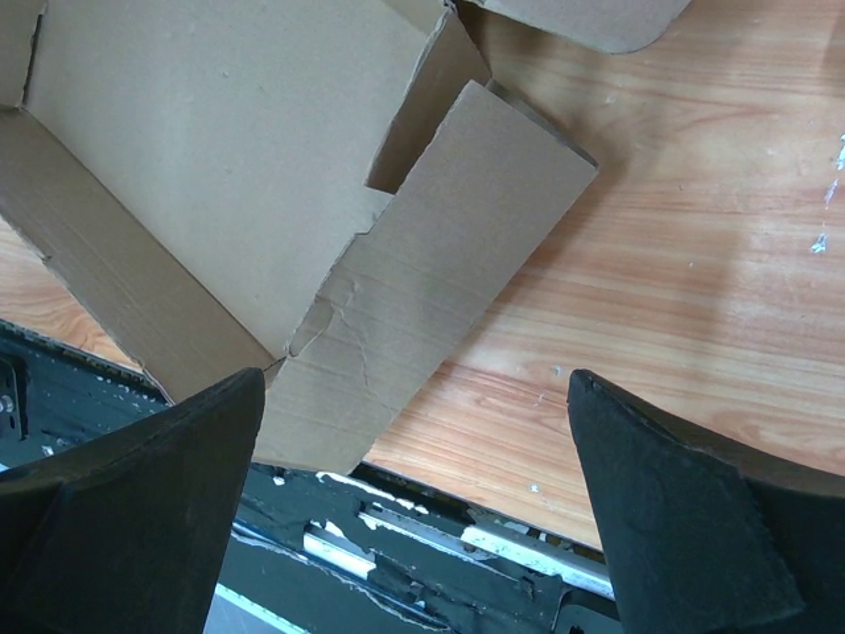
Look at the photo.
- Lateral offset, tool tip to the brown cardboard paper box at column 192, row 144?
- 11.8 centimetres left.
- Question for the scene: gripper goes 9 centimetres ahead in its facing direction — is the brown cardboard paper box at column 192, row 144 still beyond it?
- Yes.
